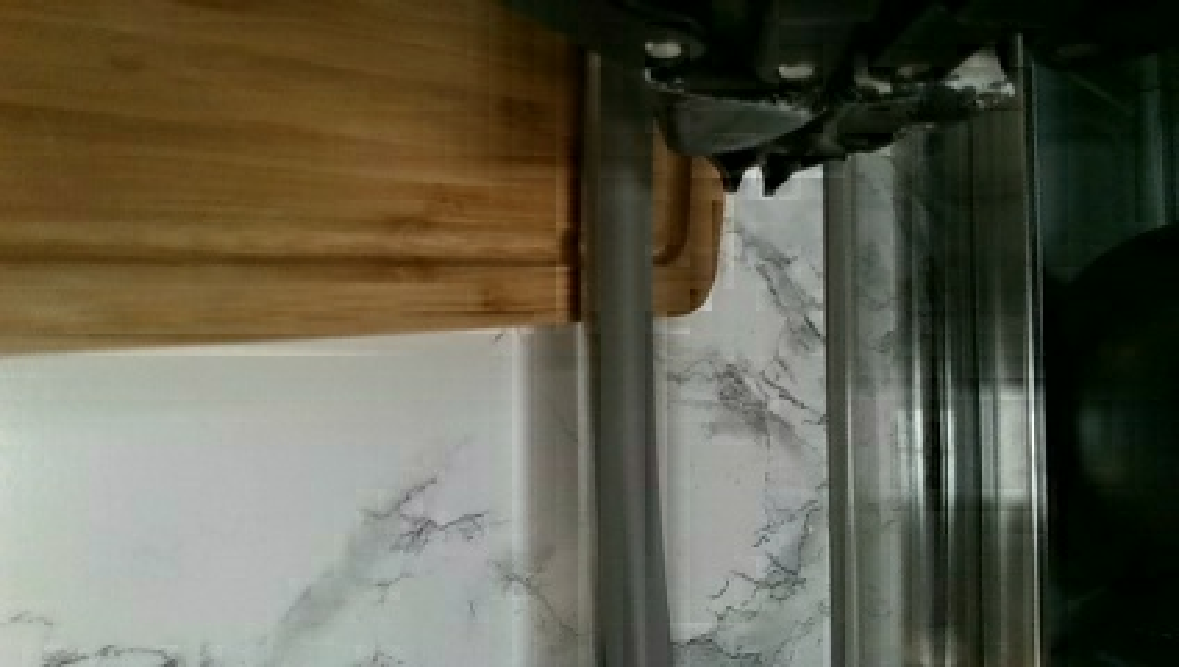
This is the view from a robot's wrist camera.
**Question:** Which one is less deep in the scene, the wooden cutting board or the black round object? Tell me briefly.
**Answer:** The wooden cutting board sits closer.

